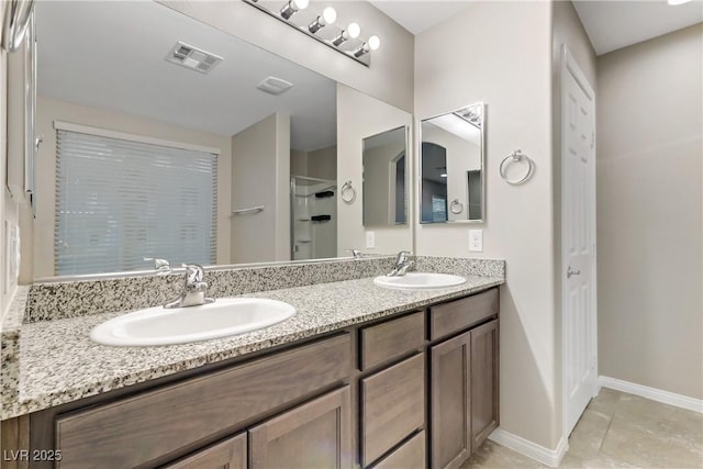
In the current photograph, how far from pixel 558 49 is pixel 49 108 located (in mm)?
2147

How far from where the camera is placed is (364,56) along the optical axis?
74.2 inches

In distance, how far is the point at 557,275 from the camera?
5.41 ft

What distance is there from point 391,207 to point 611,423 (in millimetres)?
1812

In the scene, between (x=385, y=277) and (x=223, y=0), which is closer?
(x=223, y=0)

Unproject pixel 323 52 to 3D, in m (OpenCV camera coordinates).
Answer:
(-0.14, -0.93, 1.70)

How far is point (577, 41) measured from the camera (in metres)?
2.02

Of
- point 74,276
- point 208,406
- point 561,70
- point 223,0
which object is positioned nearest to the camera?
point 208,406

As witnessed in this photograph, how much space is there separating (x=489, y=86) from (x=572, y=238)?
3.19 ft

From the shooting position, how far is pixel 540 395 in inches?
64.5

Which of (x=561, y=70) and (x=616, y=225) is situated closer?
(x=561, y=70)

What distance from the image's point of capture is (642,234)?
2.27 meters

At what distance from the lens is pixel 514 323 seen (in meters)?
1.73

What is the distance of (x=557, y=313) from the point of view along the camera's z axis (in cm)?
167

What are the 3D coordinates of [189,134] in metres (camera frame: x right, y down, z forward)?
(-0.61, -0.37, 1.25)

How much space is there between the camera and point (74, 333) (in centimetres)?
82

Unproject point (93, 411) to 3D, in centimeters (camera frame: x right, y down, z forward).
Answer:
(-44, 30, 57)

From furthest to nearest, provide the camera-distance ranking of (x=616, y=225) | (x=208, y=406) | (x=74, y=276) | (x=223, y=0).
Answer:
1. (x=616, y=225)
2. (x=223, y=0)
3. (x=74, y=276)
4. (x=208, y=406)

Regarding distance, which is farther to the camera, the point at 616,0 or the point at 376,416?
the point at 616,0

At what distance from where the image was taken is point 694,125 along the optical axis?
2.09m

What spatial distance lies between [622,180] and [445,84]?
1.46 m

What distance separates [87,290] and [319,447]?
2.71ft

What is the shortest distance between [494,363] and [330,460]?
114cm
